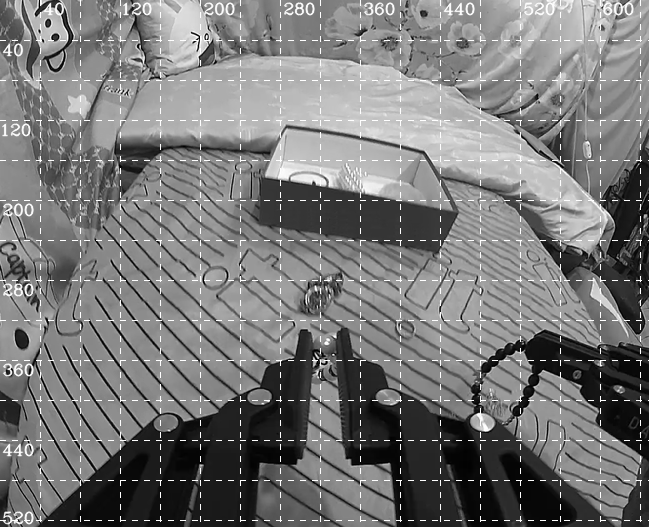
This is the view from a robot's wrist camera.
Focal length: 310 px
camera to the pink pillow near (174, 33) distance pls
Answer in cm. 67.5
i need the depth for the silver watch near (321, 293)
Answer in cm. 28.9
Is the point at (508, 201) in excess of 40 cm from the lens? Yes
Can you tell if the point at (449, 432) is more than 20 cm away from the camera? No
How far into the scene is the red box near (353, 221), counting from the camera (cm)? 34.8
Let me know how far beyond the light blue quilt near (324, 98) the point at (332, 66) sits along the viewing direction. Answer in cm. 30.0
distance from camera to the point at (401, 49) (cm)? 100.0
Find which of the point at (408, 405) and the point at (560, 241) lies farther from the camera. point at (560, 241)
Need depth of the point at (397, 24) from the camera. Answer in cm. 90.7
